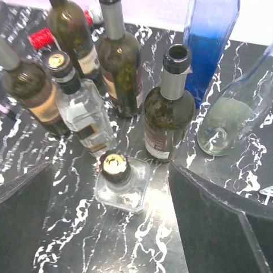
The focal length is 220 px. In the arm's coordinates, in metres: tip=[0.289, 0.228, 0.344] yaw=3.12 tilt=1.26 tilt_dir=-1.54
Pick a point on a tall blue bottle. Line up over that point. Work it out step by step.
Tall blue bottle: pixel (209, 45)
Spot straight below the gripper: (127, 196)
Gap right in the image ≈ 0.129 m
Gap up in the image ≈ 0.222 m
Image right, in the arm's axes = (cos(yaw), sin(yaw)) = (cos(3.12), sin(3.12)) = (-1.000, 0.022)
Image up, in the arm's axes = (-sin(yaw), cos(yaw)) = (-0.022, -1.000)
Move = gap right × image right + gap up × image up = 0.129 × (-1.000, 0.022) + 0.222 × (-0.022, -1.000) = (-0.134, -0.219) m
New position = tip + move = (0.289, 0.228) + (-0.134, -0.219) = (0.155, 0.009) m
Distance to move = √((-0.134)² + (-0.219)²) = 0.257 m
Lined up before moving (within 0.02 m)? 0.257 ≥ 0.02, so no
